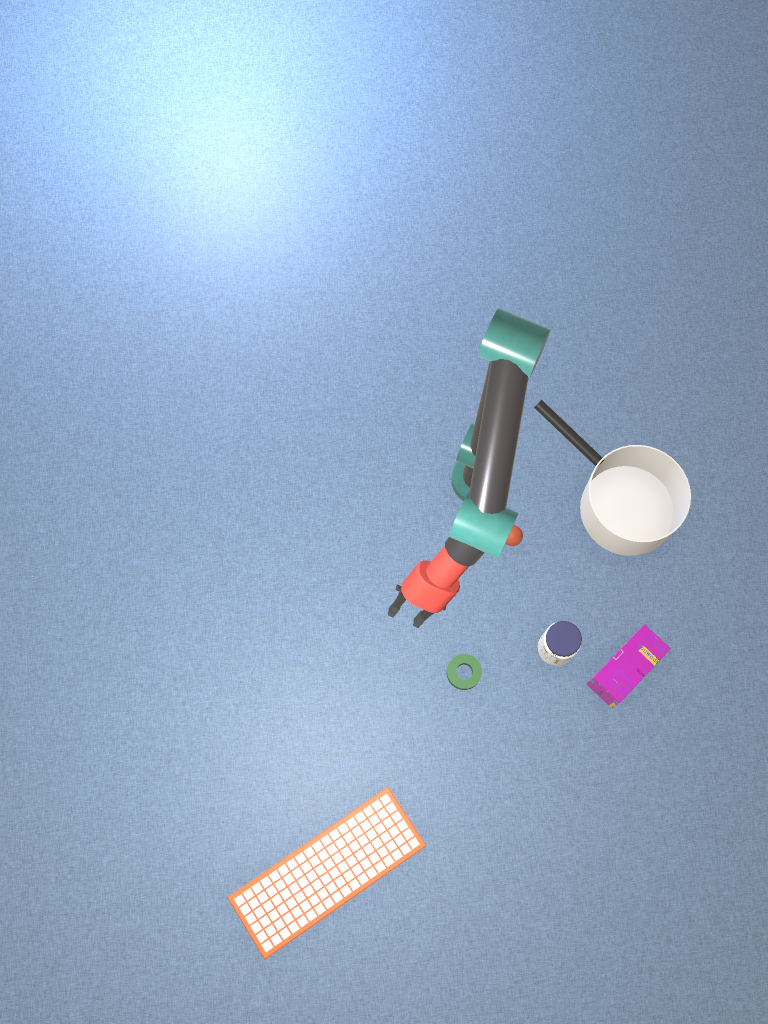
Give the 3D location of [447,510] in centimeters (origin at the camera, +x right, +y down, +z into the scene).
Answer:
(13.0, -0.3, 238.1)

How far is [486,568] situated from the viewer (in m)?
2.347

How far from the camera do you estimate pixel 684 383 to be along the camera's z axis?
8.098 ft

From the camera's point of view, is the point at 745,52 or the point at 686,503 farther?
the point at 745,52

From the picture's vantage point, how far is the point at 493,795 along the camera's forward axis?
2.218 meters

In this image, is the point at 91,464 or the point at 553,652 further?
the point at 91,464

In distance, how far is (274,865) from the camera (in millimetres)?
2165

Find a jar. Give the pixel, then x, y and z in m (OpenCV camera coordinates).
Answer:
(559, 643), at (0.331, 0.248, 2.193)

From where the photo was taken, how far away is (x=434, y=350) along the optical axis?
2.484m

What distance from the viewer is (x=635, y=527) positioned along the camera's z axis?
7.778 ft

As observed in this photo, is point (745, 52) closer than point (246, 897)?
No

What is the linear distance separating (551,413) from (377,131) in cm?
82.7

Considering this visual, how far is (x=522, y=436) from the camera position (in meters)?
2.430

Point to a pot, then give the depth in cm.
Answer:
(628,494), 239.1 cm

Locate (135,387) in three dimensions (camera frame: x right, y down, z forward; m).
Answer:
(-0.523, -0.262, 2.452)

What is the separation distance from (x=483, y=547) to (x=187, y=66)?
152.0cm

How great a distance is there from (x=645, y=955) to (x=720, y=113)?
1826 millimetres

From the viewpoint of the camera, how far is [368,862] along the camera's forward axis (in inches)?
85.21

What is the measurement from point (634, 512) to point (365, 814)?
2.660 feet
